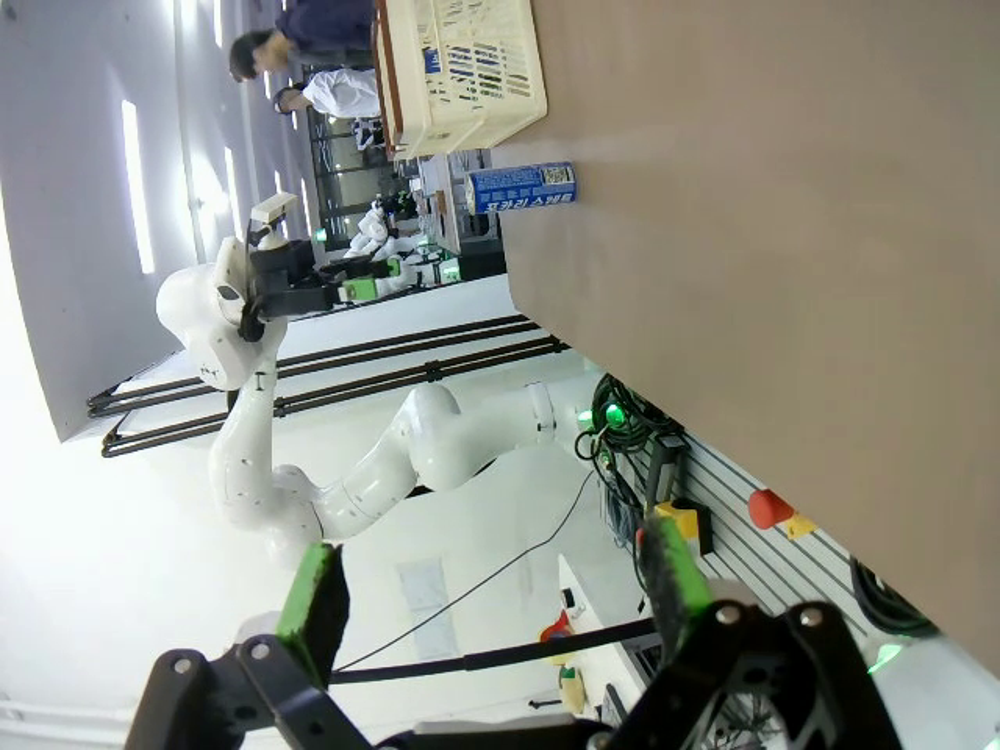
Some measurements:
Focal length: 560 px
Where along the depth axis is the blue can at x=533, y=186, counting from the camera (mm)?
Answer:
661 mm
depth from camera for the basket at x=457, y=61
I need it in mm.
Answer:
660 mm
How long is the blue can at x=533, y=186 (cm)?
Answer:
13.7 cm
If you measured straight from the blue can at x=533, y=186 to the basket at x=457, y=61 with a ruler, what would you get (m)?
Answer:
0.209 m
